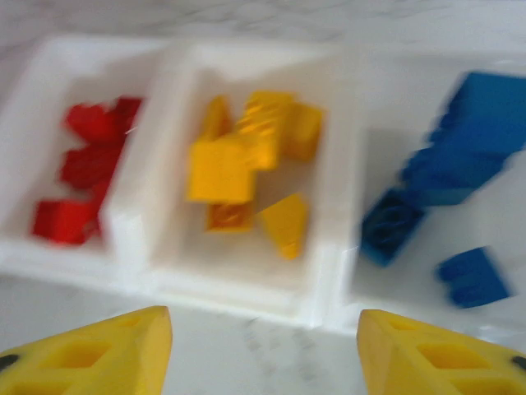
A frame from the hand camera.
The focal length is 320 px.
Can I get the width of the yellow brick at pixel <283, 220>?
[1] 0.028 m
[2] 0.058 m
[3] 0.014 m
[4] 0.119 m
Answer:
1
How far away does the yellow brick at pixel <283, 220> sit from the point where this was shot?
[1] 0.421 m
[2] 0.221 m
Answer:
2
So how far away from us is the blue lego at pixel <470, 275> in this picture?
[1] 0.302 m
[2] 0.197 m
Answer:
2
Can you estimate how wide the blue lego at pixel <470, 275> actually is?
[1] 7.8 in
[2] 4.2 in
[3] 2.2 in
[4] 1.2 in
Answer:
4
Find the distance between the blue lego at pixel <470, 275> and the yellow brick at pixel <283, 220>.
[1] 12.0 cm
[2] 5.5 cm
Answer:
1
